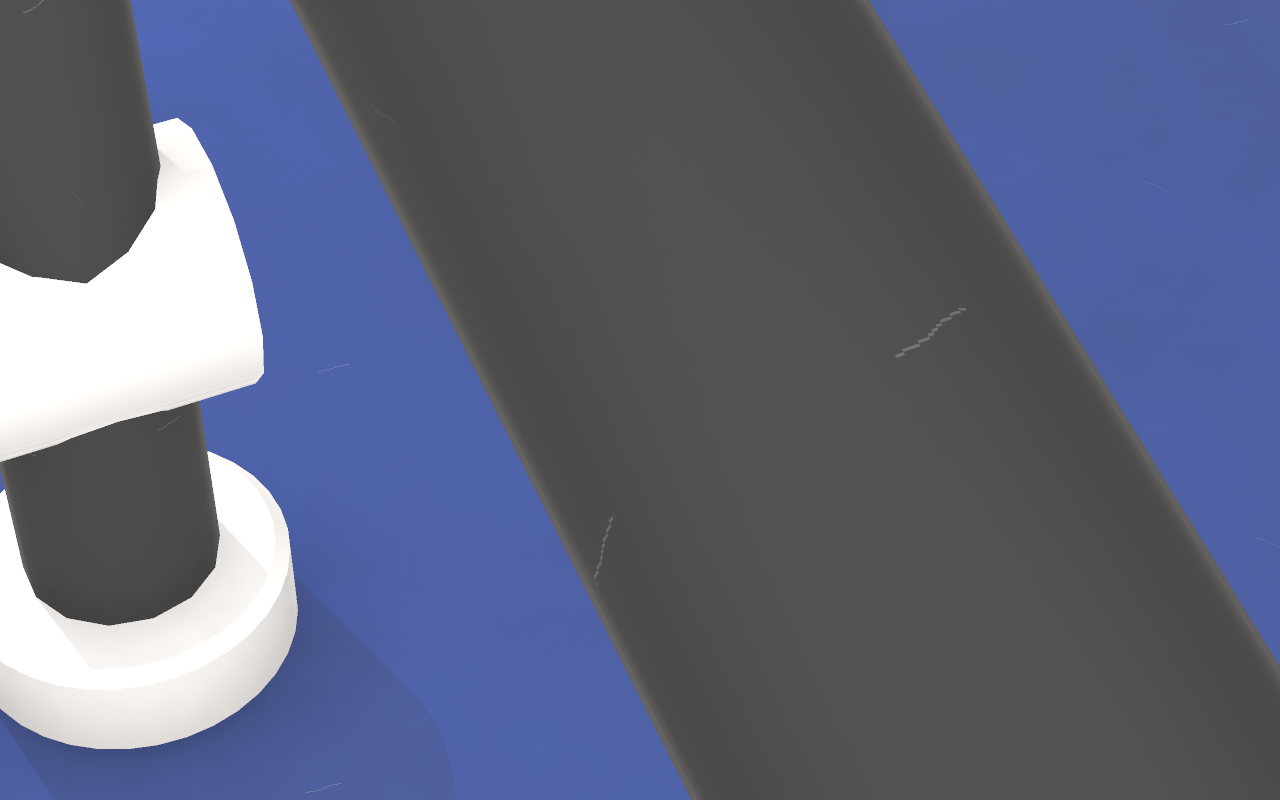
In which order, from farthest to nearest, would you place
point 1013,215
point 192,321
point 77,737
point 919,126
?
point 1013,215 → point 77,737 → point 192,321 → point 919,126

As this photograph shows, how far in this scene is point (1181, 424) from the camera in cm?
84.8

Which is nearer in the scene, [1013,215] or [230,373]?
[230,373]

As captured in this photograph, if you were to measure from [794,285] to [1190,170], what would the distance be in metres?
0.72

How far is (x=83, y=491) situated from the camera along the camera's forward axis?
0.70m

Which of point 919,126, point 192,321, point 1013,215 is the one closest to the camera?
point 919,126

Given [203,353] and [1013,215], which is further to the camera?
[1013,215]

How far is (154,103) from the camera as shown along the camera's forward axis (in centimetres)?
95.9

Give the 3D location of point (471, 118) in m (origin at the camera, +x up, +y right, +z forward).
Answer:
(0.028, -0.017, 0.264)

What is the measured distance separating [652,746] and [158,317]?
0.647ft

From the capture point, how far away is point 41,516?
710 mm

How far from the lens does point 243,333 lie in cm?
67.2

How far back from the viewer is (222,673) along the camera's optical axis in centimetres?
74.0

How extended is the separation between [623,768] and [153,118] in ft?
1.11

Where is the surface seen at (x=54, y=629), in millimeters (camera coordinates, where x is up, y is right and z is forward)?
(-65, -165, 736)

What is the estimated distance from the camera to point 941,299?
0.811ft

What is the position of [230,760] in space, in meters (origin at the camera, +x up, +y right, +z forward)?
(-0.103, -0.117, 0.748)

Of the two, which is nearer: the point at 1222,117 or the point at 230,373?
the point at 230,373

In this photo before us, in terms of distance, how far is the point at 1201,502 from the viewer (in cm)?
82.3

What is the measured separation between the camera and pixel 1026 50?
0.99m

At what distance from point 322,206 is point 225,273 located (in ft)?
0.85

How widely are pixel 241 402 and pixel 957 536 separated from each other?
25.02 inches
